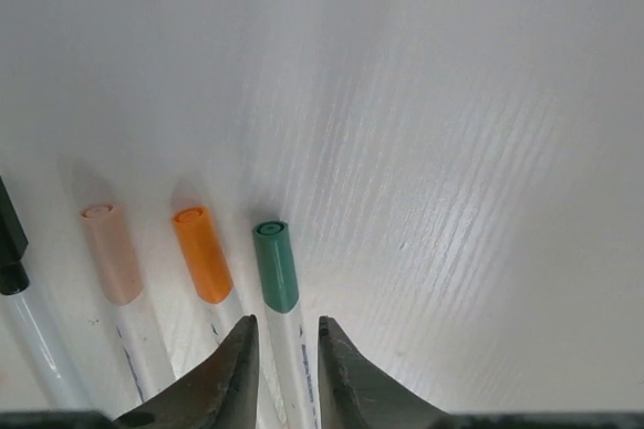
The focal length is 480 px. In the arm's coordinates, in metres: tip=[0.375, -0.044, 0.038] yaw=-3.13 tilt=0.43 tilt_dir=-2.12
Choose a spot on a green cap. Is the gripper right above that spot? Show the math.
Green cap: at (269, 232)
Where the gripper would land: (277, 295)
Offset right in the picture ≈ -0.002 m
Offset up in the picture ≈ 0.022 m
Picture right, in the arm's axes = (cos(yaw), sin(yaw)) = (cos(-3.13), sin(-3.13)) = (-1.000, -0.012)
Picture up, in the arm's axes = (-sin(yaw), cos(yaw)) = (0.012, -1.000)
Move = offset right · picture right + offset up · picture up = -0.002 · (-1.000, -0.012) + 0.022 · (0.012, -1.000) = (0.002, -0.022) m
New position = tip + move = (0.375, -0.044) + (0.002, -0.022) = (0.377, -0.066) m
Distance to move = √(0.002² + (-0.022)²) = 0.022 m
Lined up (within 0.02 m)? 0.022 ≥ 0.02, so no
